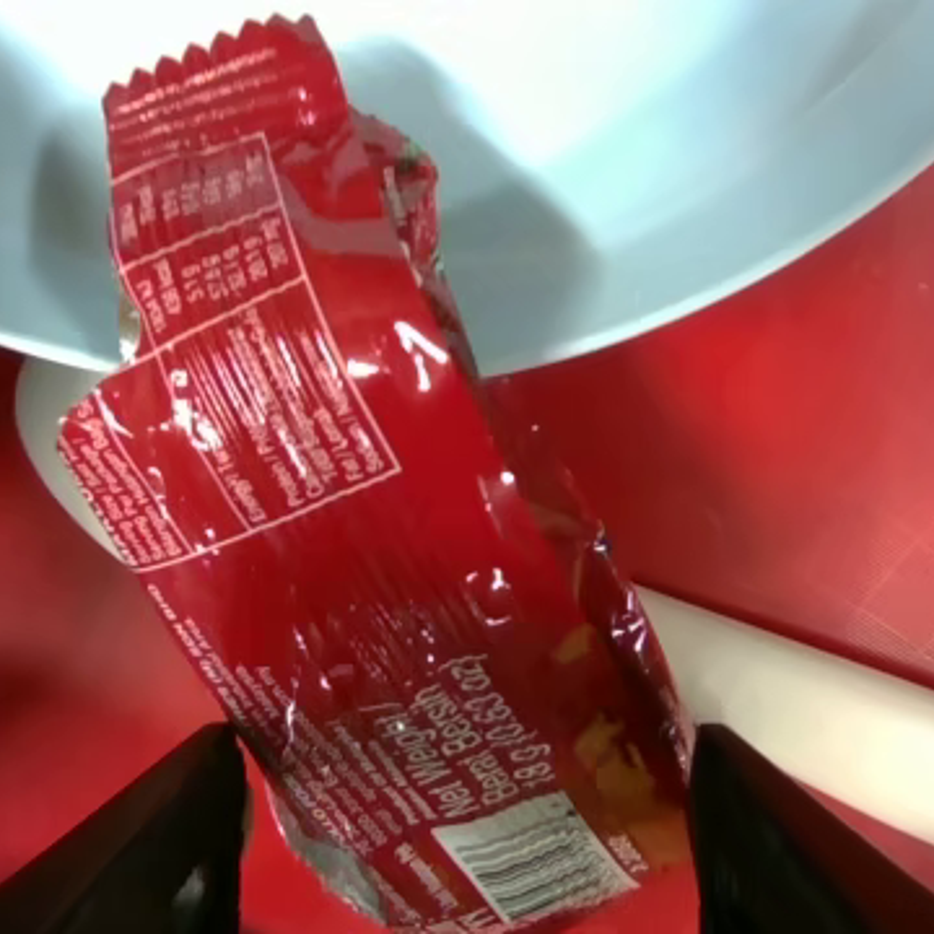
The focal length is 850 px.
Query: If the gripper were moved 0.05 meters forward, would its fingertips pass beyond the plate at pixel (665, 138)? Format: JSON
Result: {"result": true}
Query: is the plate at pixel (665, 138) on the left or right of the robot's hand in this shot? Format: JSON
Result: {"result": "right"}
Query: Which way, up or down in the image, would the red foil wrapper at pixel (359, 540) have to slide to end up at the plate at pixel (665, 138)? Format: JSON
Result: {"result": "up"}
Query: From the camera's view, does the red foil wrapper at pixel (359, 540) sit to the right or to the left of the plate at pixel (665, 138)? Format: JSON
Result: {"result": "left"}
